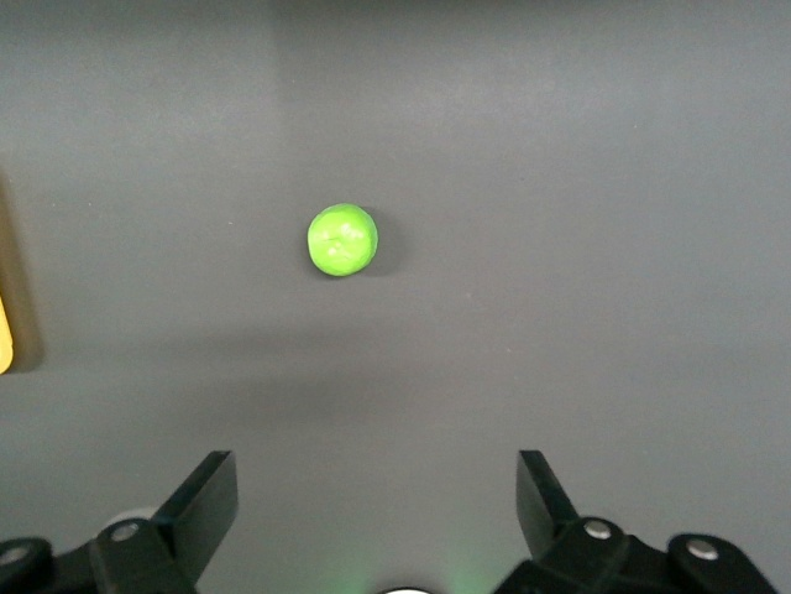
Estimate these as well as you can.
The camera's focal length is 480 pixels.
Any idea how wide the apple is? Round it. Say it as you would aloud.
Three inches
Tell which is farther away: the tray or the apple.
The tray
